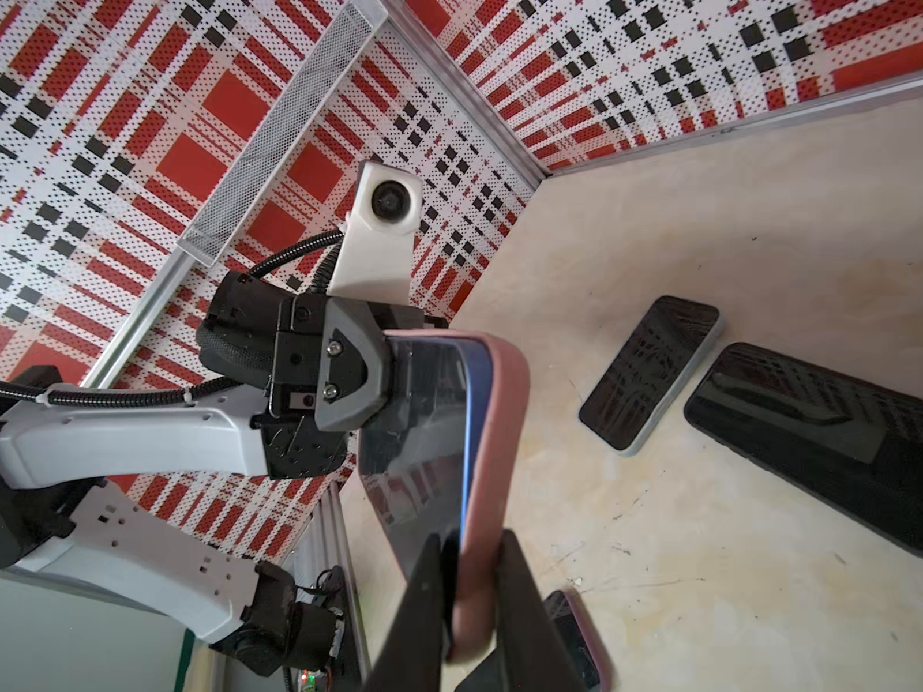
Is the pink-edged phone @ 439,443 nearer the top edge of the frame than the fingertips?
yes
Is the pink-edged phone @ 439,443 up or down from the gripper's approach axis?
up
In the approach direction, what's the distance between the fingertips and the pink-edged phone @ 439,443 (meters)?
0.015 meters
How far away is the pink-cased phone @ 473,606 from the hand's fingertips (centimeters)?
1.6 centimeters
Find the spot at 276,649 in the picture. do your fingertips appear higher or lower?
higher
